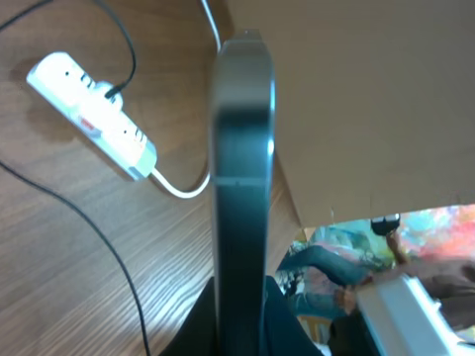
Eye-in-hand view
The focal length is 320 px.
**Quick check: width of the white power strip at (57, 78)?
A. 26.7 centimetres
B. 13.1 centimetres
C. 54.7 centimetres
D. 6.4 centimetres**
D. 6.4 centimetres

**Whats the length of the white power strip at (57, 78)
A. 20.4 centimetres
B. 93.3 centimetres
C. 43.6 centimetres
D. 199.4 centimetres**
A. 20.4 centimetres

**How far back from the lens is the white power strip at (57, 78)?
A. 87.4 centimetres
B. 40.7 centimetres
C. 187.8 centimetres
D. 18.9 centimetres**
B. 40.7 centimetres

